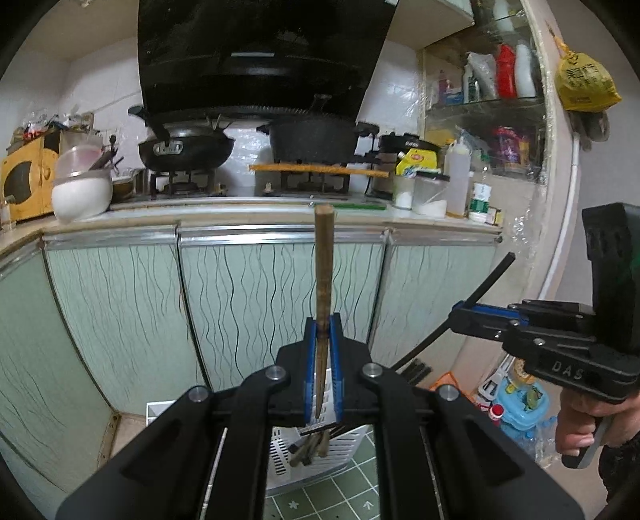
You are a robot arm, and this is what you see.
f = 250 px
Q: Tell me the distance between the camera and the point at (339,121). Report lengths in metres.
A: 0.63
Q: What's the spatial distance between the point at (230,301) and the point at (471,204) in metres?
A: 0.75
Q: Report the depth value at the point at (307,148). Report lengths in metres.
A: 0.64
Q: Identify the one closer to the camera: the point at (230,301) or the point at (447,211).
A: point at (230,301)
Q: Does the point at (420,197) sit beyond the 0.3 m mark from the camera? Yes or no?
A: Yes.
